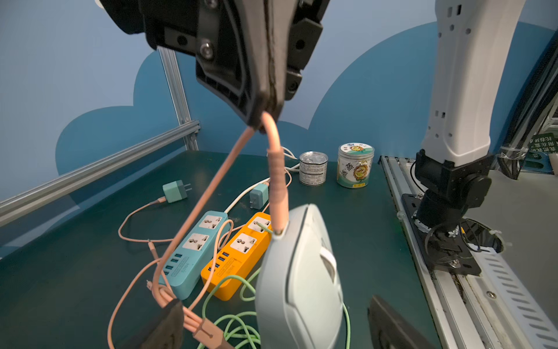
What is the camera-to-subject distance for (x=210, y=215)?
14.66 inches

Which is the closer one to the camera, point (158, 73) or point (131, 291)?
point (131, 291)

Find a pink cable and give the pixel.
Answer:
(276, 169)

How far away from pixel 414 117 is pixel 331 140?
0.23 m

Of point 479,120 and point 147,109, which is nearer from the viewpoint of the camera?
point 479,120

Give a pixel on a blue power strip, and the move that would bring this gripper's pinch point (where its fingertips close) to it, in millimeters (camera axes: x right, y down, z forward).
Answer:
(193, 250), offset (-127, 39, 209)

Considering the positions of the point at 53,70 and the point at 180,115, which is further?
the point at 180,115

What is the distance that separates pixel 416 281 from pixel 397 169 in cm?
34.6

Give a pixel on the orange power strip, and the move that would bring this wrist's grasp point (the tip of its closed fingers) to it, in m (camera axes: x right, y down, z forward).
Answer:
[239,256], offset (-0.054, 0.044, 0.196)

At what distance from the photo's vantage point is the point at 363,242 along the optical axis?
352 millimetres

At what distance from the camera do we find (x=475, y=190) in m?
0.27

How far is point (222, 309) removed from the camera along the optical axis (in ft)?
0.86

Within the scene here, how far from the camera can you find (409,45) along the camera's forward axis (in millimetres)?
490

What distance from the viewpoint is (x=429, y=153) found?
0.955 ft

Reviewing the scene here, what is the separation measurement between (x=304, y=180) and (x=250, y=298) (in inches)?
12.18

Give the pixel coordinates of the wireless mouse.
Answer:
[298, 280]

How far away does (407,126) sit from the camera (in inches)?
22.56

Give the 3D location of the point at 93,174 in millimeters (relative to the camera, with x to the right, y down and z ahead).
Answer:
(-424, -32, 454)

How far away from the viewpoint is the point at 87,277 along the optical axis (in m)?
0.31

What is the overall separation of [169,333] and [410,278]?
33.5 cm

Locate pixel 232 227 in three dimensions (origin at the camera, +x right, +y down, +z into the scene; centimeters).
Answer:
(-8.0, 6.7, 35.9)
